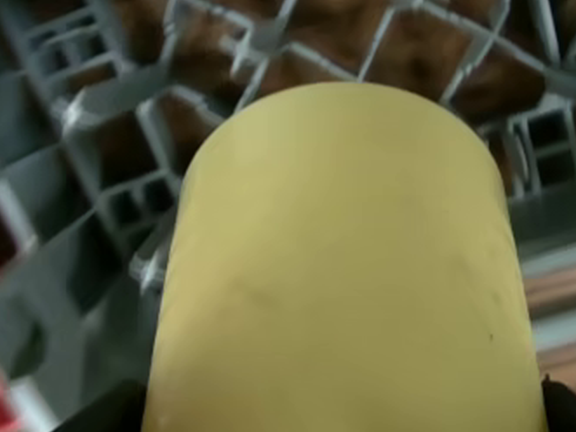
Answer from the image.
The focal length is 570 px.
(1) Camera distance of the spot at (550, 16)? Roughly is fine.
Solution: 214 millimetres
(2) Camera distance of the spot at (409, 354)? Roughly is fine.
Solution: 74 millimetres
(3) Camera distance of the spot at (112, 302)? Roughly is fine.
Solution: 249 millimetres
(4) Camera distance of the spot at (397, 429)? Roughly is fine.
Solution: 70 millimetres
